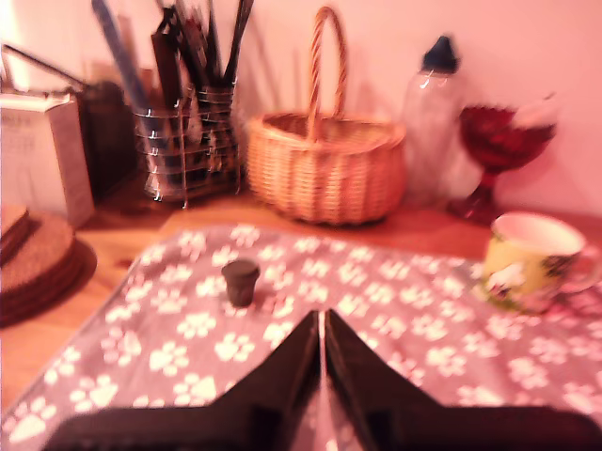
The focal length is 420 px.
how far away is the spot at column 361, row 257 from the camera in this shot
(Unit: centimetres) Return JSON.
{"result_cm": 50.4}
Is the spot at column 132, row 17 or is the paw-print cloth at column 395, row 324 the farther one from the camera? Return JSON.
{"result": "spot at column 132, row 17"}
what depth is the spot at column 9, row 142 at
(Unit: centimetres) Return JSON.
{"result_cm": 45.8}
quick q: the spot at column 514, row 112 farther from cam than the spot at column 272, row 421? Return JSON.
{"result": true}
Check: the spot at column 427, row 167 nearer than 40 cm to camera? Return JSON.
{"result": false}
